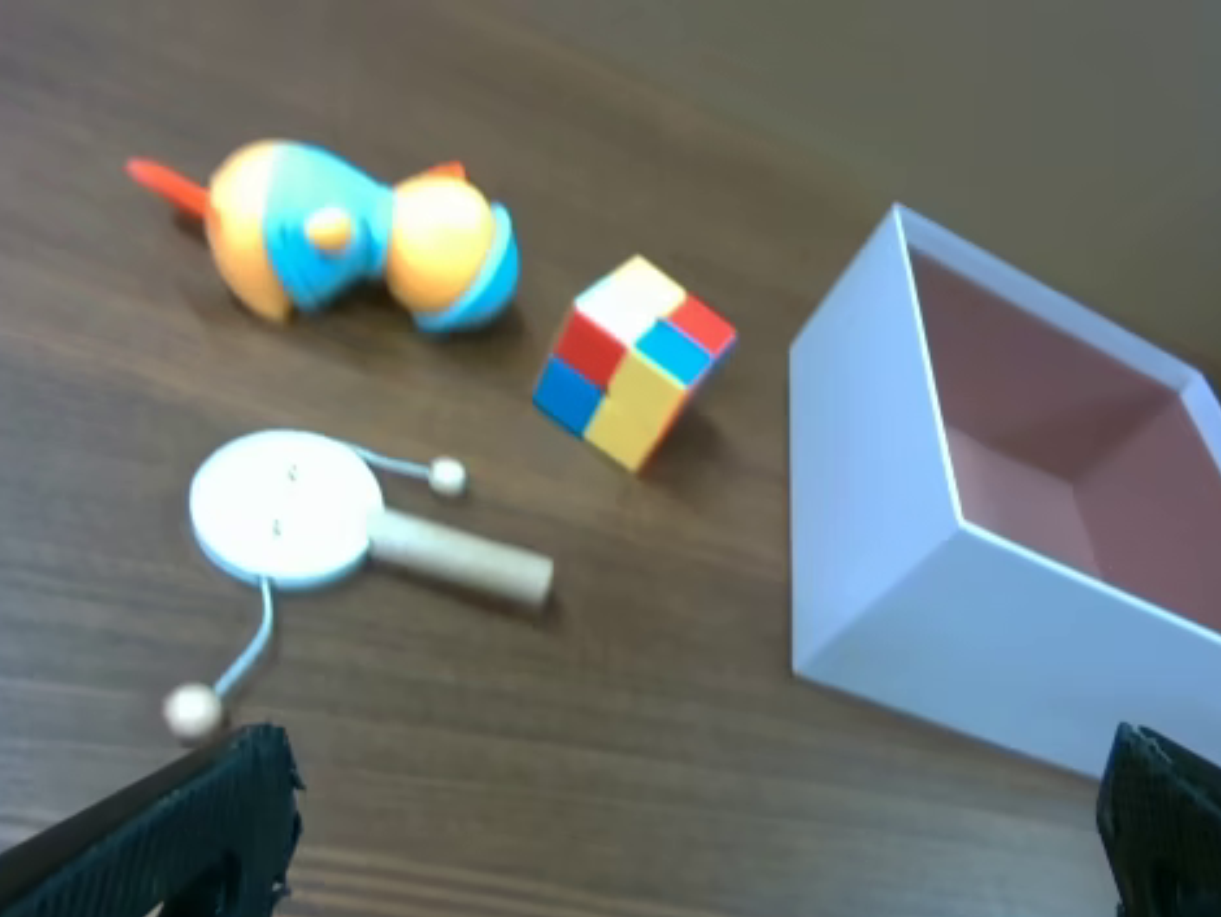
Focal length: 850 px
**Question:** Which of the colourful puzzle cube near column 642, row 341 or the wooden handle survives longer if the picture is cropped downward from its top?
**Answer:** The wooden handle.

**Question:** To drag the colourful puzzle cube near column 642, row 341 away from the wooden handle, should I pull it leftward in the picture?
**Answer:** No.

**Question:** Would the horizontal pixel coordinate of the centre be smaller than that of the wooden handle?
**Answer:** No.

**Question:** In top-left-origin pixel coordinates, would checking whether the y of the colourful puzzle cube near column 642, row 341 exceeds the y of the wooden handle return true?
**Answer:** No.

